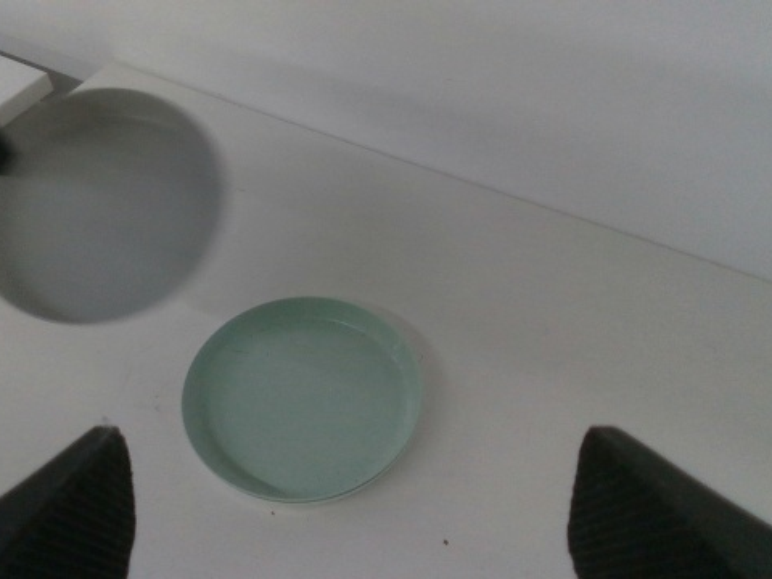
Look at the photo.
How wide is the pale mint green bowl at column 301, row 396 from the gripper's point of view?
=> ~185 mm
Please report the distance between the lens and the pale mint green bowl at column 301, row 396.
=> ~577 mm
